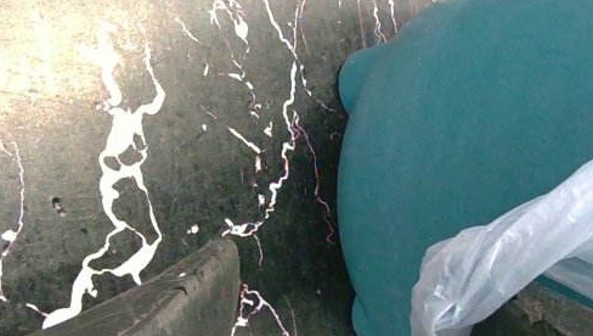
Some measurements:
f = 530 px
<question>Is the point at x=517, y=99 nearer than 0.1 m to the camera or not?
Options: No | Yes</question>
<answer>No</answer>
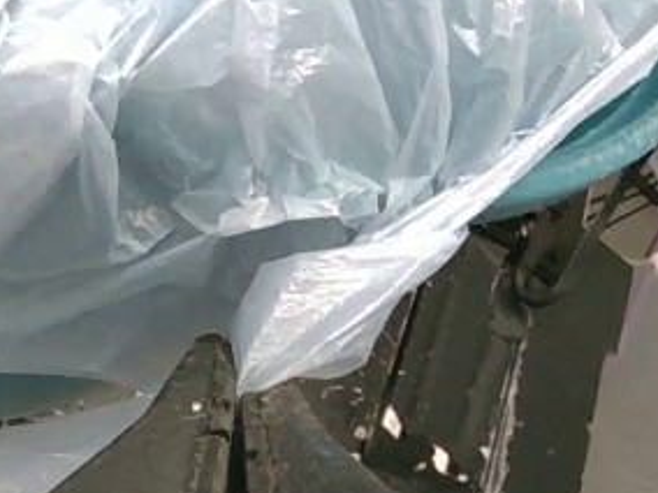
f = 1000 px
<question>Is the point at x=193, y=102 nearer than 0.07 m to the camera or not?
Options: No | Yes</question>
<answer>No</answer>
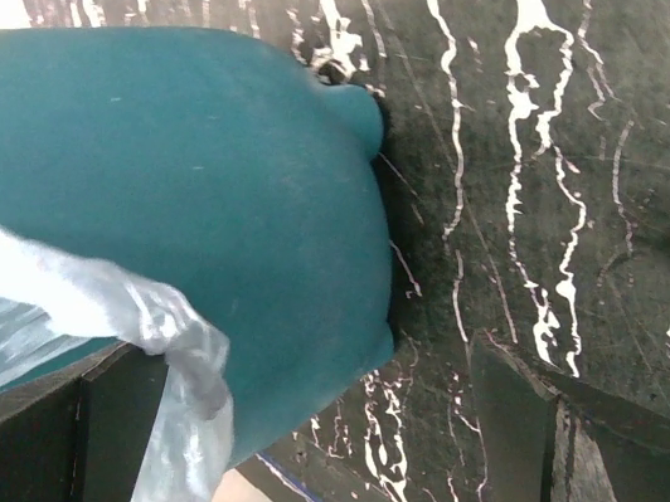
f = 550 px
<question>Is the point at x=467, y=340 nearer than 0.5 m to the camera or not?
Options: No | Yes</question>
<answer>Yes</answer>
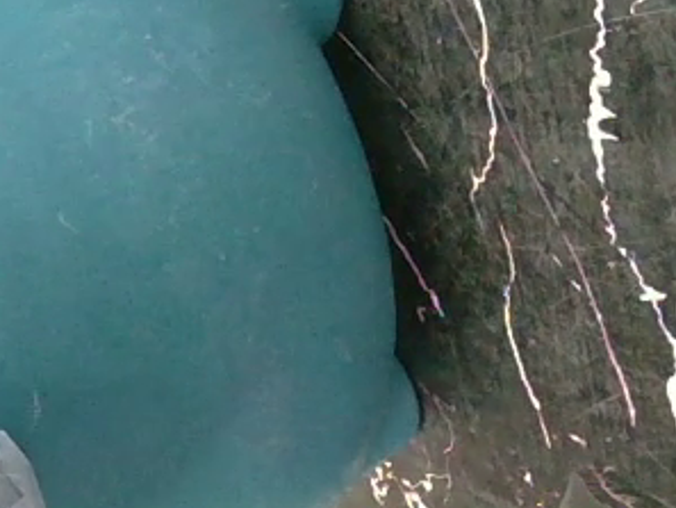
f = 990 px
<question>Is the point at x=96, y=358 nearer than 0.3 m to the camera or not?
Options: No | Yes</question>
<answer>Yes</answer>
